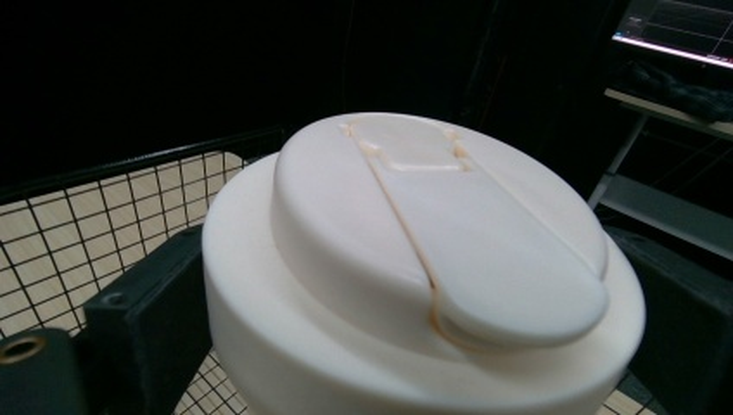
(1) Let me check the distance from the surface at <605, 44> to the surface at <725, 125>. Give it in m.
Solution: 0.46 m
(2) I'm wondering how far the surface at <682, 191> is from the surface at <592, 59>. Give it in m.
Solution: 0.73 m
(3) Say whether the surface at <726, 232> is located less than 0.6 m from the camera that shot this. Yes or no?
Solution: No
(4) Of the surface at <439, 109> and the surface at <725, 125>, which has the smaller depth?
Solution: The surface at <725, 125>
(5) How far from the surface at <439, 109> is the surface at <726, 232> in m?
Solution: 1.20 m
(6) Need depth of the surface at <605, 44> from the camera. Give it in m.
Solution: 1.28 m
